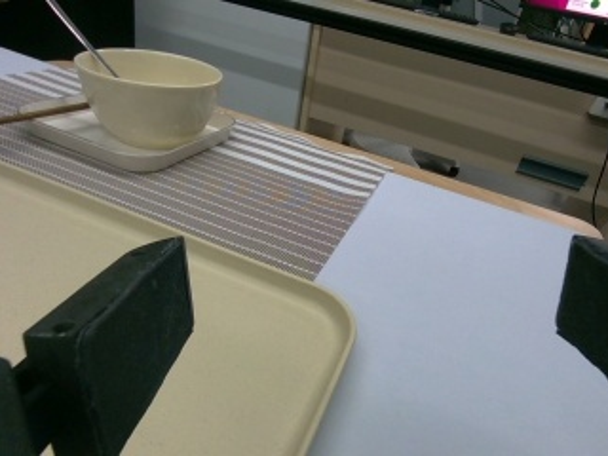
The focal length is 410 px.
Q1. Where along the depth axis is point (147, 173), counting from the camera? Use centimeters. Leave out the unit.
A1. 35.1

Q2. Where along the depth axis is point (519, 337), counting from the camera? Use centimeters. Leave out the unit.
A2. 24.5

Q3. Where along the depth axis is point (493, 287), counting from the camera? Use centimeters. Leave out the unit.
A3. 28.6

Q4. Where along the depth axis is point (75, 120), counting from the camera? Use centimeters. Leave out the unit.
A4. 41.7

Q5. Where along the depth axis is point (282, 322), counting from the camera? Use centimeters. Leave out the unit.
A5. 22.6

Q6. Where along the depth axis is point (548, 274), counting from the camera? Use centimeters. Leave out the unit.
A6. 31.1

